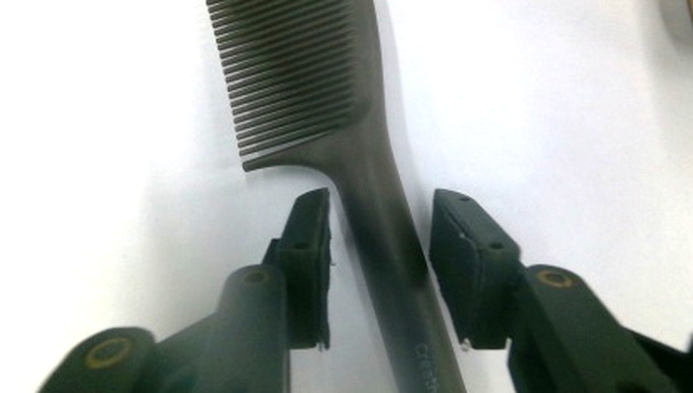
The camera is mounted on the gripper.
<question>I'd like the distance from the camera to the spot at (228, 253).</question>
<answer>The distance between the camera and the spot at (228, 253) comes out to 0.122 meters.</answer>
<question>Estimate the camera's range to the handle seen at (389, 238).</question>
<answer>The handle seen at (389, 238) is at a depth of 0.090 meters.</answer>
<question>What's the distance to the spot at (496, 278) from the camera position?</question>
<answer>The picture puts the spot at (496, 278) at a depth of 0.068 meters.</answer>
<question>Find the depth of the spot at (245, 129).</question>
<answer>Along the camera's viewing axis, the spot at (245, 129) is 0.118 meters out.</answer>
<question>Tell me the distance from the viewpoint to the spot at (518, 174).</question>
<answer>The picture puts the spot at (518, 174) at a depth of 0.117 meters.</answer>
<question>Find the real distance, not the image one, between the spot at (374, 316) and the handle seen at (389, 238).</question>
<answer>The segment joining the spot at (374, 316) and the handle seen at (389, 238) has a length of 0.041 meters.</answer>
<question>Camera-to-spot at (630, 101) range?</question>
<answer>The camera is separated from the spot at (630, 101) by 0.116 meters.</answer>
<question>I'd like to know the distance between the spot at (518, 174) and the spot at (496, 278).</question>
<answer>The Euclidean distance from the spot at (518, 174) to the spot at (496, 278) measures 0.060 meters.</answer>
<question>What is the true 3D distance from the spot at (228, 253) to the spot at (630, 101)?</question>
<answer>Measured in 3D, the distance from the spot at (228, 253) to the spot at (630, 101) is 0.140 meters.</answer>
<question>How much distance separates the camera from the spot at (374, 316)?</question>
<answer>Looking through the camera, the spot at (374, 316) is about 0.119 meters away.</answer>
